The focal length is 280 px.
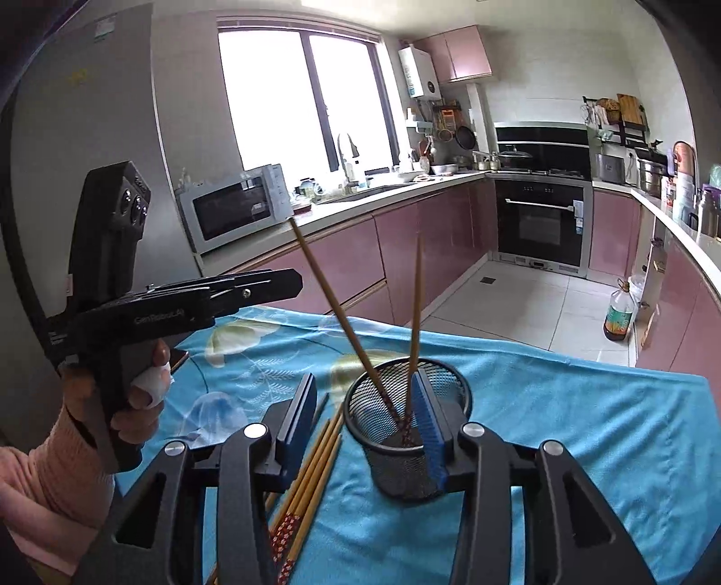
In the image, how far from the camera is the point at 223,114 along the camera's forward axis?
102.1cm

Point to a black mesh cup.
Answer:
(408,432)

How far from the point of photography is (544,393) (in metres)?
0.248

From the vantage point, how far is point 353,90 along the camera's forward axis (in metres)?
1.680

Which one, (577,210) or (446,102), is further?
(446,102)

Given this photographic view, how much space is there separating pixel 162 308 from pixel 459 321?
5.475 feet

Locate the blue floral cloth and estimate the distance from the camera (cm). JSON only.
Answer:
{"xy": [563, 405], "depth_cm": 22.6}

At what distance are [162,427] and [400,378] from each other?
1.189 ft

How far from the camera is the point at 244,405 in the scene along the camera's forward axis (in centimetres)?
33.4

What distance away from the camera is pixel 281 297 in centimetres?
16.8

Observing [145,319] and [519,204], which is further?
[519,204]

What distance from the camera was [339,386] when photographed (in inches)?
13.34

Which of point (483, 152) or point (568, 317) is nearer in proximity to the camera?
point (568, 317)

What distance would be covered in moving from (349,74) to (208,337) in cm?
224.7

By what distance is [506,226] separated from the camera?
2.017 metres

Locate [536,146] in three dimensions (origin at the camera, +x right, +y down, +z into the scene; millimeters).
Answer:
(1500, -1430, 1712)

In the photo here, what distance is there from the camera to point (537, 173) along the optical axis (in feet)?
5.257

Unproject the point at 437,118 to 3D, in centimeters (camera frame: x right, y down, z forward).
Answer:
(72.2, -186.2, 211.8)

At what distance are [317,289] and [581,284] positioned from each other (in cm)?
196.2
